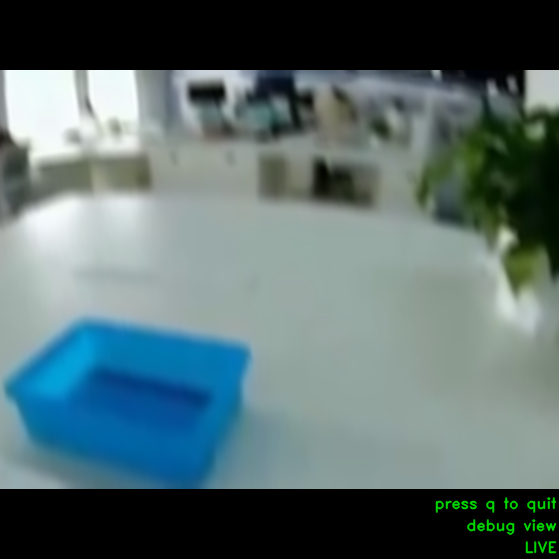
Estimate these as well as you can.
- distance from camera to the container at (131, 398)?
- Roughly 0.344m
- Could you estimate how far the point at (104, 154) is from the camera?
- Roughly 3.119m
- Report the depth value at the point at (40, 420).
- Roughly 0.274m
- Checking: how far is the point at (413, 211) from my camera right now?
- Roughly 2.612m
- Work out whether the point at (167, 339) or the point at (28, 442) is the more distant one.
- The point at (167, 339)
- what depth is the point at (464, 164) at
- Roughly 0.571m
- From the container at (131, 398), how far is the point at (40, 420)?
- Roughly 0.089m
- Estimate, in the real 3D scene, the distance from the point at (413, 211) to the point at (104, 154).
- Roughly 2.375m
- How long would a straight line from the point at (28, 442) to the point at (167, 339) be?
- Roughly 0.153m
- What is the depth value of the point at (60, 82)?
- Roughly 4.415m
